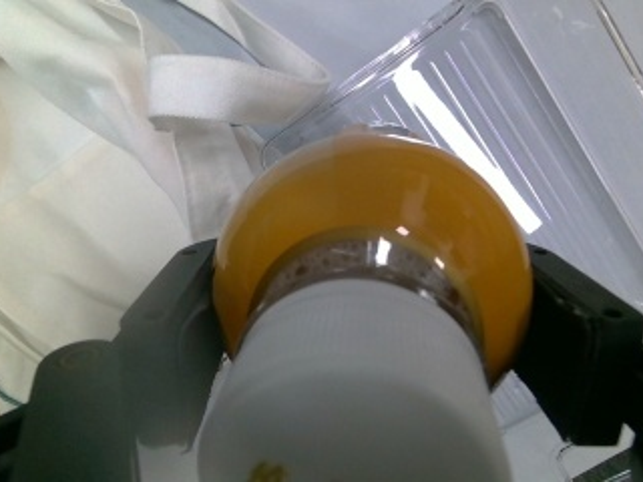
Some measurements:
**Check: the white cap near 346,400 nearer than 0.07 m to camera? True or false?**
True.

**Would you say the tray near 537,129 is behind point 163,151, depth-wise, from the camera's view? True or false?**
True.

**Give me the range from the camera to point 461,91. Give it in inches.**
10.3

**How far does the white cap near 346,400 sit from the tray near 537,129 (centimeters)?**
26.3

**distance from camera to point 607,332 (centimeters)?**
7.1

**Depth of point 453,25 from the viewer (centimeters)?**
25.5

